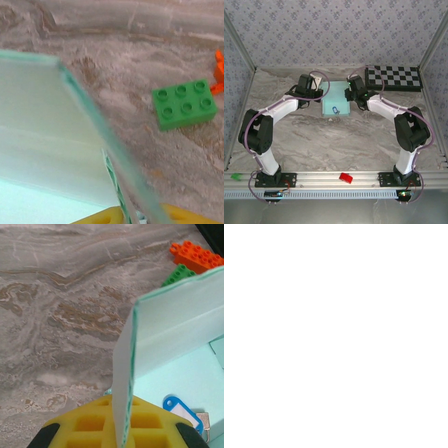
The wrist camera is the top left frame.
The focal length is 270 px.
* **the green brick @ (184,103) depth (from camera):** 21.5 cm
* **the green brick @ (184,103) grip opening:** 4.8 cm
